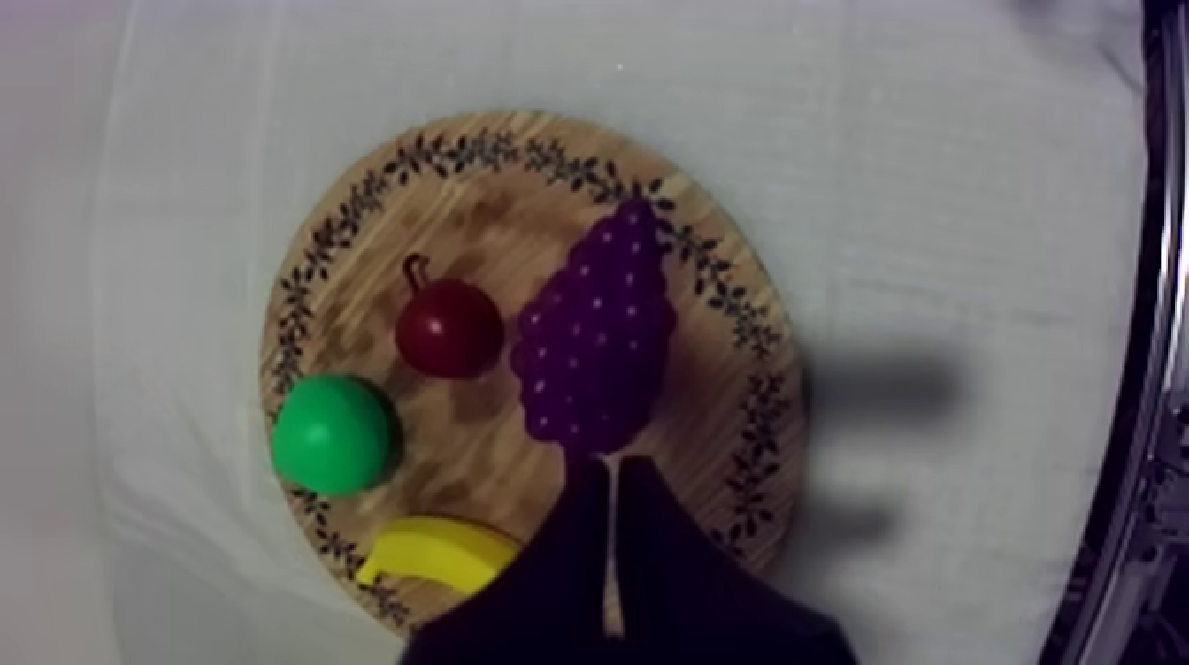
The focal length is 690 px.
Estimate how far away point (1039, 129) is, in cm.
27.4
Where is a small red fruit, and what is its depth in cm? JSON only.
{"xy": [446, 329], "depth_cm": 32.6}
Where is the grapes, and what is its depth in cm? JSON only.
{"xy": [598, 338], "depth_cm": 29.5}
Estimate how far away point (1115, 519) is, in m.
0.278
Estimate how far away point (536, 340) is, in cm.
30.7
